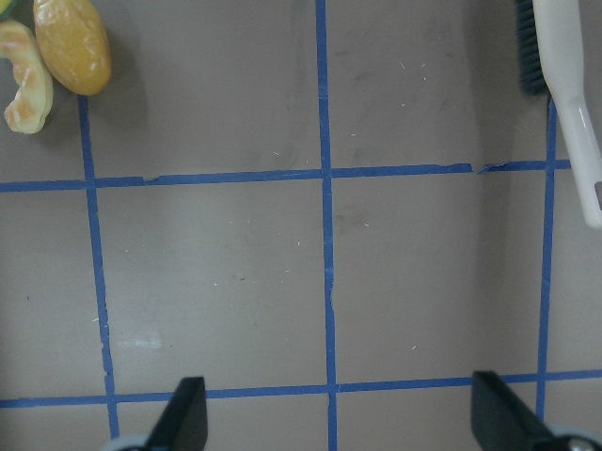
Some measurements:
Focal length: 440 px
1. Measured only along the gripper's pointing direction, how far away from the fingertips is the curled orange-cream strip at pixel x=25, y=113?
253 mm
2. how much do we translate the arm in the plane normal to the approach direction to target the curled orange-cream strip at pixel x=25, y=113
Left by 270 mm, up by 137 mm
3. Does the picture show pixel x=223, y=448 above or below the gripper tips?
Below
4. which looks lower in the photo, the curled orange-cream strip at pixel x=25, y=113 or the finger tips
The finger tips
